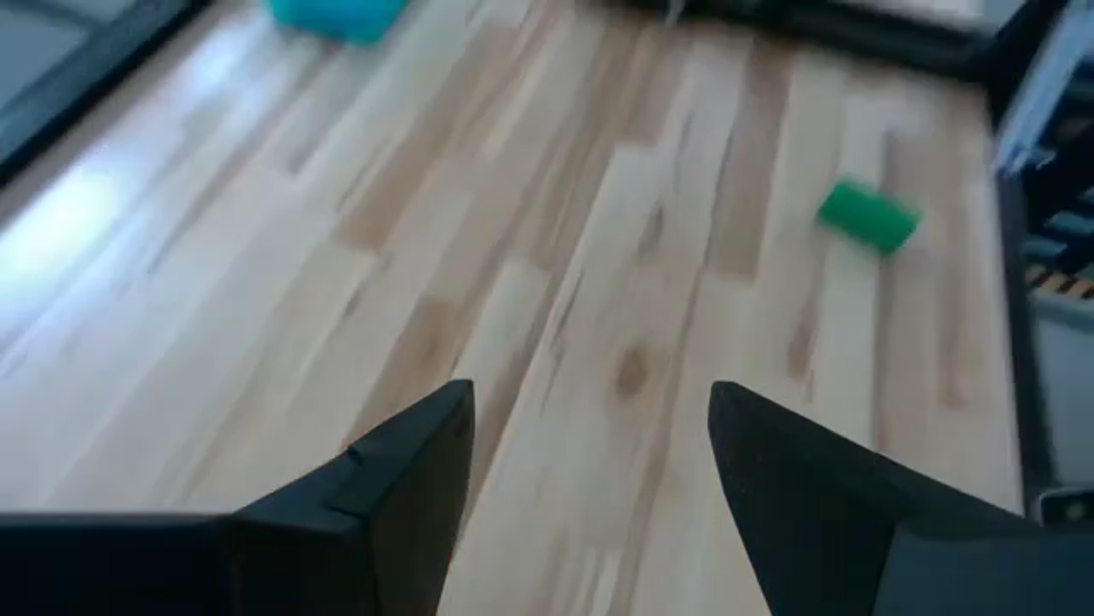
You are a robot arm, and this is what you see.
Check whether the width of the green block near 857,211 is under 0.024 meters. True or false?
false
how big is the green block near 857,211 lengthwise
In m, please.
0.064 meters
Depth to the green block near 857,211, please. In m, please.
0.416 meters
